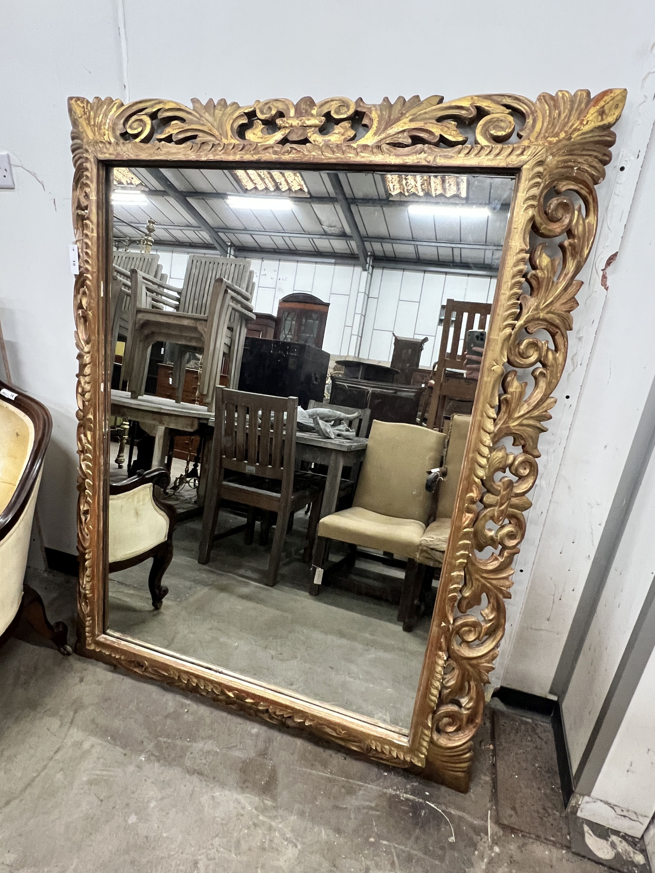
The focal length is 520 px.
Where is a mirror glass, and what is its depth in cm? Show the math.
Pixel: (294, 413)
Edge pixels: (273, 684), (312, 173)
Apparent size = sqrt((312 - 273)**2 + (684 - 173)**2) = 512 px
Physical size ~ 130.0 cm
Depth = focal length * physical size / apparent size = 520 * 130.0 / 512 = 132.0 cm
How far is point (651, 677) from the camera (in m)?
1.045
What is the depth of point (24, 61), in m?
1.397
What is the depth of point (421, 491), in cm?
125.5
